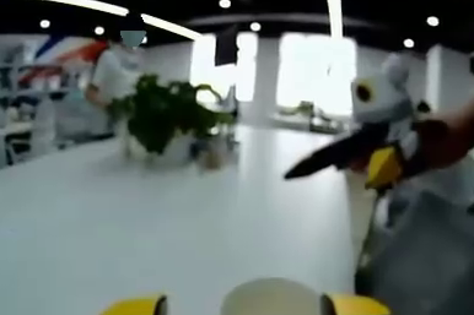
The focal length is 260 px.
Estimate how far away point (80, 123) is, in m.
2.19
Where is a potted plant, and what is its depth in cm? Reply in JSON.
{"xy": [163, 114], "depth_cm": 73.2}
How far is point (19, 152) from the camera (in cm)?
178.8
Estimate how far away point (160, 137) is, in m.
0.78
